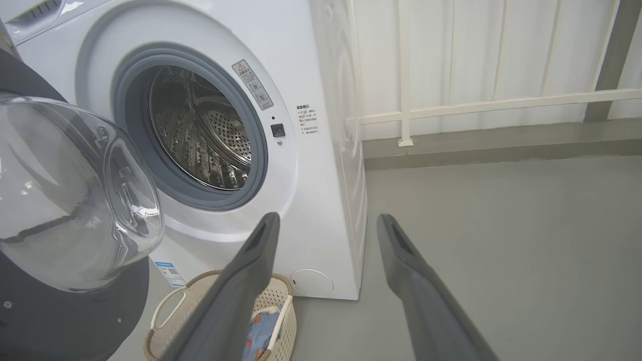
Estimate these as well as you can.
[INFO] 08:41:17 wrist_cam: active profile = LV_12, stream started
Input: How far is the point at <405, 66> from me, looking through this camera (centimeters)?
Output: 109.3
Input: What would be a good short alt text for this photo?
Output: Gripper facing an open washing machine
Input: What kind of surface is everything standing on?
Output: A smooth grey floor
Input: 3.5 centimeters — is the point at <422, 287> closer than that to the camera?
Output: no
Input: Less than 100 centimeters from the camera: is that where the point at <481, 290> is?
Output: yes
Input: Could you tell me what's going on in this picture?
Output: Two dark gripper fingers point toward a white front-loading washing machine with its round door open, and a woven-look basket holding some fabric sits on the floor below it.
Input: Which is closer to where the photo was taken from, the white railing at <476, 107> or the point at <150, 131>?
Output: point at <150, 131>
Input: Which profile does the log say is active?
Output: The active profile is LV_12.
